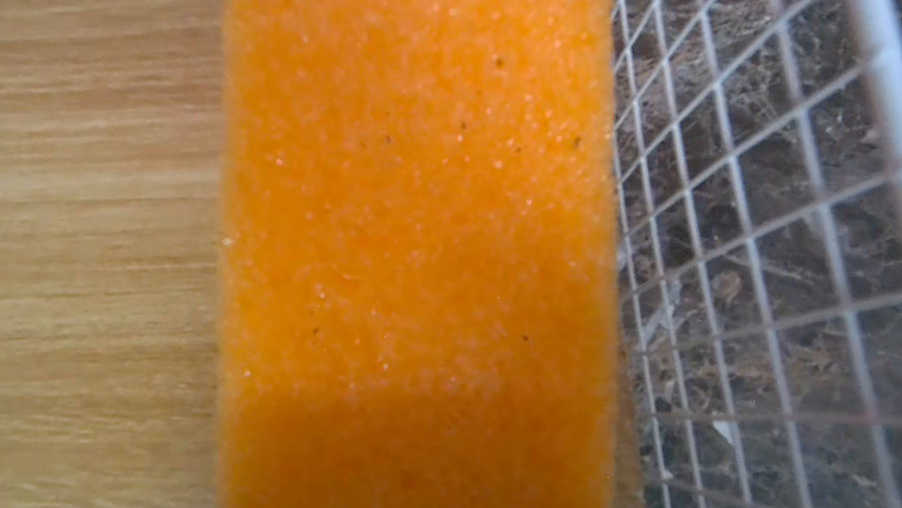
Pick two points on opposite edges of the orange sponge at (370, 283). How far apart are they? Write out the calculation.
True size: about 6.5 cm
Edges: (223, 282), (615, 287)
Size in pixels = sqrt((615 - 223)^2 + (287 - 282)^2) = 392 px
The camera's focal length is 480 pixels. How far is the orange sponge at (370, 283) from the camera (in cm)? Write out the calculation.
Distance from the camera = focal length * true size / size in pixels = 480 * 6.5 / 392 = 8.0 cm
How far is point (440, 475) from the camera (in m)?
0.08
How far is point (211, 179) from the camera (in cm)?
12.2
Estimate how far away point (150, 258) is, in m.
0.12
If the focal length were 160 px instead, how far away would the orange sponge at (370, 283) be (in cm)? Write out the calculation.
Distance from the camera = focal length * true size / size in pixels = 160 * 6.5 / 392 = 2.7 cm
